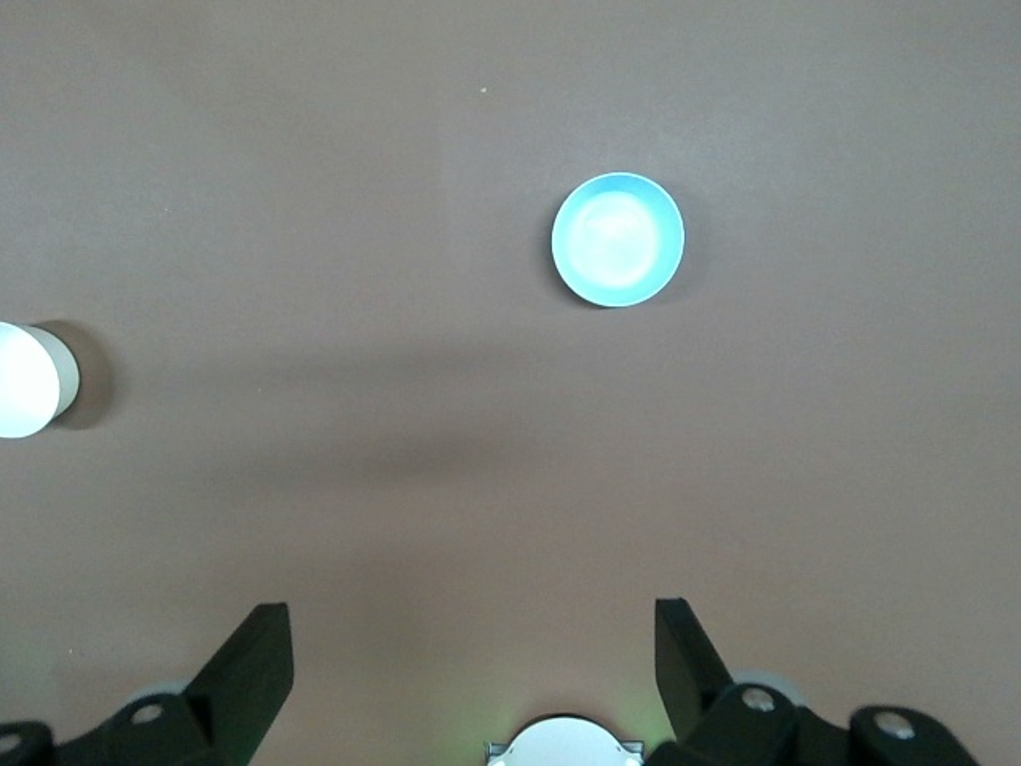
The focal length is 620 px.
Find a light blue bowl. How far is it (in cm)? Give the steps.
Position in the image: (618, 227)
Edge pixels: (618, 173), (618, 305)
Span in pixels = 305 − 173 = 132 px
True span ≈ 12.4 cm
Depth = focal length × true span ÷ span in pixels = 620 × 12.4 ÷ 132 = 58.2 cm
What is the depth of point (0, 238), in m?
0.635
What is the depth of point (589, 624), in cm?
70.2
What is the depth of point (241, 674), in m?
0.123
